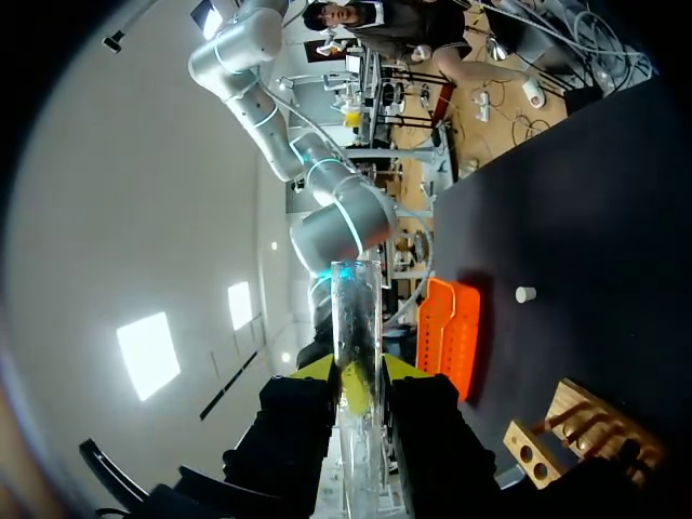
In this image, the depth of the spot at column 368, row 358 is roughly 10.7 cm.
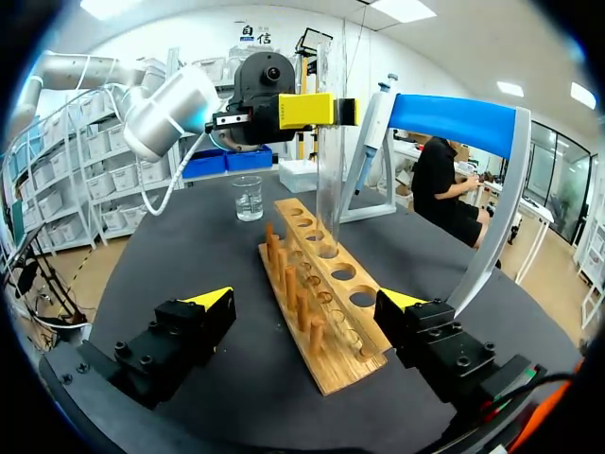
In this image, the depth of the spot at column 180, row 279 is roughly 25.0 cm.
